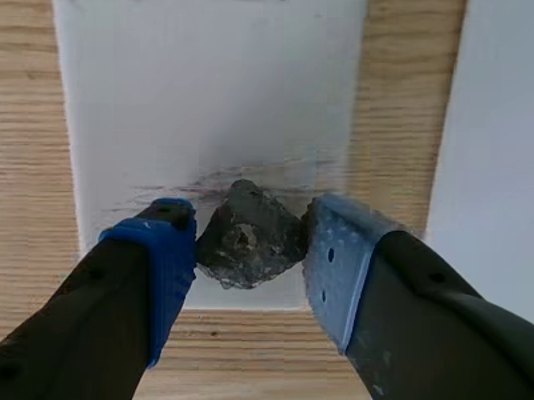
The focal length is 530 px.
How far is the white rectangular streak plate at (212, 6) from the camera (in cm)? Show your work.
Actual size: about 6.0 cm
Opposite edges: (63, 70), (357, 70)
Apparent size = 357 - 63 = 294 px
Depth = focal length * actual size / apparent size = 530 * 6.0 / 294 = 10.8 cm
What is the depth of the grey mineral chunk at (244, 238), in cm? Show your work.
Actual size: about 2.3 cm
Opposite edges: (212, 217), (288, 267)
Apparent size = sqrt((288 - 212)^2 + (267 - 217)^2) = 91 px
Depth = focal length * actual size / apparent size = 530 * 2.3 / 91 = 13.4 cm
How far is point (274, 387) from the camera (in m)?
0.16
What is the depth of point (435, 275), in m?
0.10
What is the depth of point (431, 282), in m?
0.10
